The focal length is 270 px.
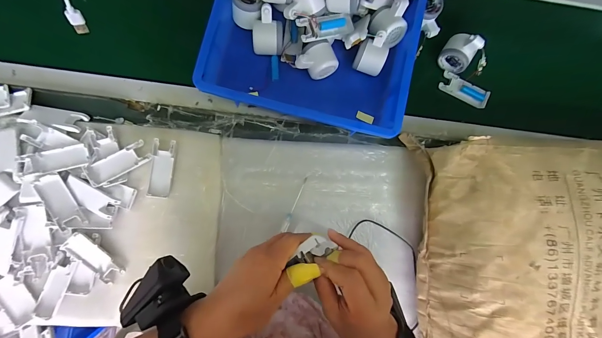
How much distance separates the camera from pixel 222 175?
0.511 meters

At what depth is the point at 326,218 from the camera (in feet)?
1.715

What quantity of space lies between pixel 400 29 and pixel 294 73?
0.215 meters

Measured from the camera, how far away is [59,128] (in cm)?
48.7

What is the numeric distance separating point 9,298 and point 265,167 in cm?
46.7

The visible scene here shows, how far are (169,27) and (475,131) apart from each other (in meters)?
0.787

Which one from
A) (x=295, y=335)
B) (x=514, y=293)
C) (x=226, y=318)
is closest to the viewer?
(x=226, y=318)

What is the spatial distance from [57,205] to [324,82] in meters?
0.518

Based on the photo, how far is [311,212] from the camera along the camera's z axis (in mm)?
522

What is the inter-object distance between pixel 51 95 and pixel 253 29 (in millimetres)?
390

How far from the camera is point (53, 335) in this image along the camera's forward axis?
0.501m

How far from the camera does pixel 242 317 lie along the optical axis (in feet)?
0.795

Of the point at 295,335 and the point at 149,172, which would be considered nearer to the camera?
the point at 295,335

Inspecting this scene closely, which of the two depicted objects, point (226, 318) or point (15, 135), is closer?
point (226, 318)

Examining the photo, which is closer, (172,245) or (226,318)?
(226,318)

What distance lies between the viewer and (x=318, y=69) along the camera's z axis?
507 millimetres

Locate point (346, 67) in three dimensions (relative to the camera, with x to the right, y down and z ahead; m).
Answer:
(0.088, -0.197, 0.530)

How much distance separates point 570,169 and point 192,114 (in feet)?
2.212

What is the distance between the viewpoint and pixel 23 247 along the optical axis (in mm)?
450

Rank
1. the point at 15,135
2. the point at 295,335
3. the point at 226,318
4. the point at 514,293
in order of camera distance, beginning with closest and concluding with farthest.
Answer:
the point at 226,318, the point at 295,335, the point at 514,293, the point at 15,135

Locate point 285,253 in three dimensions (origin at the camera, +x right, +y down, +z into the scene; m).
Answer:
(-0.015, 0.083, 0.268)

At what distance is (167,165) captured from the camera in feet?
1.635

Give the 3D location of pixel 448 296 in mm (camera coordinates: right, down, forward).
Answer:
(250, 217, 464)
